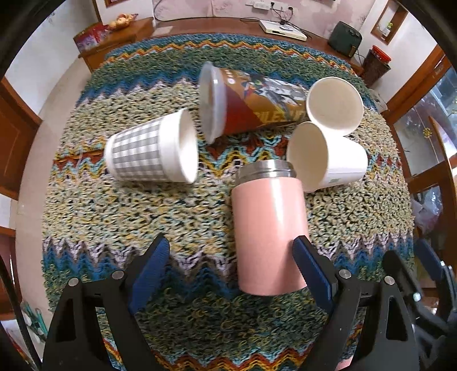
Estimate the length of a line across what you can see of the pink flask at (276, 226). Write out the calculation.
Actual span ≈ 5.8 cm
Edges: (234, 230), (307, 224)
Span in the image = √((307 − 234)² + (230 − 224)²) = 73 px
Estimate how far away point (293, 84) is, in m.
0.248
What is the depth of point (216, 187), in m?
0.188
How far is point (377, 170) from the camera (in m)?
0.215
